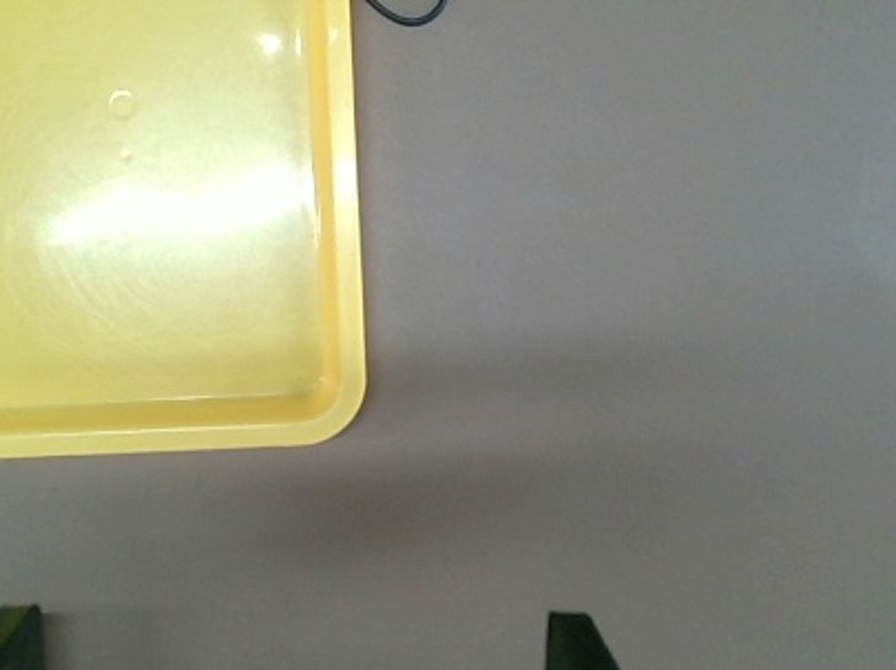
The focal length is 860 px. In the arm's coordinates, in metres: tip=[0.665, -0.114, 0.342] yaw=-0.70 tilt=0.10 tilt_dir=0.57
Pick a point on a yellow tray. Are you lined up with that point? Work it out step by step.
Yellow tray: pixel (105, 21)
Spot straight below the gripper: (318, 418)
Gap right in the image ≈ -0.120 m
Gap up in the image ≈ 0.227 m
Image right, in the arm's axes = (cos(yaw), sin(yaw)) = (cos(-0.70), sin(-0.70)) = (0.765, -0.644)
Image up, in the arm's axes = (-sin(yaw), cos(yaw)) = (0.644, 0.765)
Move = gap right × image right + gap up × image up = -0.120 × (0.765, -0.644) + 0.227 × (0.644, 0.765) = (0.054, 0.251) m
Target = tip + move = (0.665, -0.114) + (0.054, 0.251) = (0.719, 0.137) m
Distance to move = √(0.054² + 0.251²) = 0.257 m
Lined up (within 0.02 m)? 0.257 ≥ 0.02, so no
